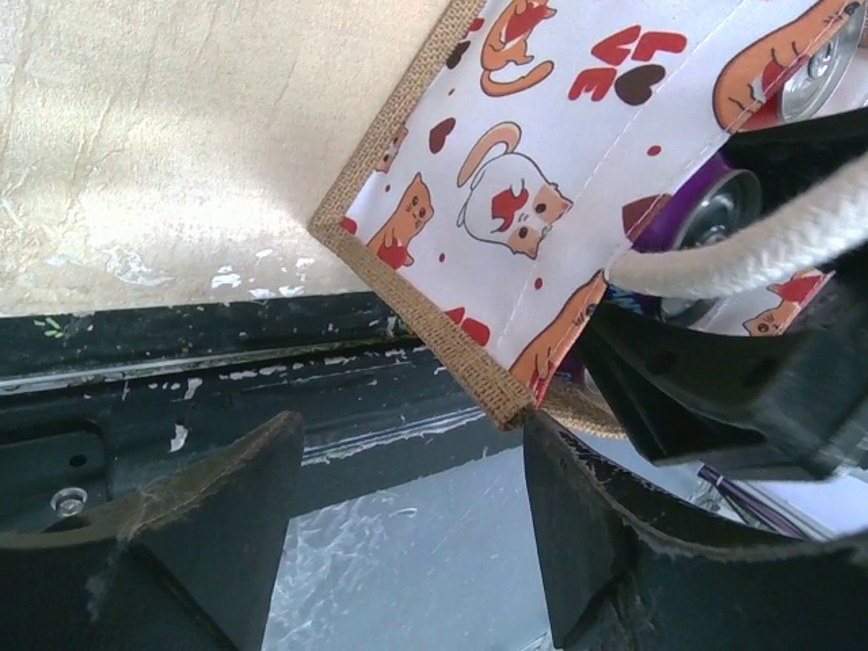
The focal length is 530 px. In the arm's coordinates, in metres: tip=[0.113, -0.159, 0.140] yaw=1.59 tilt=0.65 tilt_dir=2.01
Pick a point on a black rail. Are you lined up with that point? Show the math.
Black rail: pixel (163, 393)
Where the gripper would land if it went straight down: (253, 253)
Error right in the picture ≈ -0.053 m
Error up in the picture ≈ -0.056 m
Picture right, in the arm's axes = (cos(yaw), sin(yaw)) = (cos(1.59), sin(1.59)) = (-0.019, 1.000)
Picture up, in the arm's axes = (-sin(yaw), cos(yaw)) = (-1.000, -0.019)
Move = error right × picture right + error up × picture up = -0.053 × (-0.019, 1.000) + (-0.056) × (-1.000, -0.019) = (0.057, -0.052) m
Target = tip + move = (0.113, -0.159) + (0.057, -0.052) = (0.170, -0.211) m
Length of the move = √(0.057² + (-0.052)²) = 0.077 m
Lined up (within 0.02 m)? 0.077 ≥ 0.02, so no
